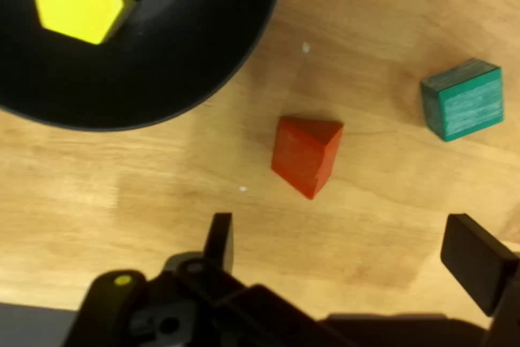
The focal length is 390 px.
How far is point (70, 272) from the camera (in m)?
0.314
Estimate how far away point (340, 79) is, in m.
0.259
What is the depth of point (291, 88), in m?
0.258
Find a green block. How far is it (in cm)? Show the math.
Position in the image: (470, 102)
Opposite edges: (453, 67), (477, 131)
Span in the image = sqrt((477 - 453)^2 + (131 - 67)^2) = 68 px
Real span ≈ 4.4 cm
Distance from the camera = focal length * real span / span in the image = 390 * 4.4 / 68 = 25.2 cm
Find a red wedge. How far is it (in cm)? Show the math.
Position in the image: (297, 152)
Opposite edges: (296, 189), (312, 119)
Span in the image = sqrt((312 - 296)^2 + (189 - 119)^2) = 72 px
Real span ≈ 4.8 cm
Distance from the camera = focal length * real span / span in the image = 390 * 4.8 / 72 = 26.0 cm
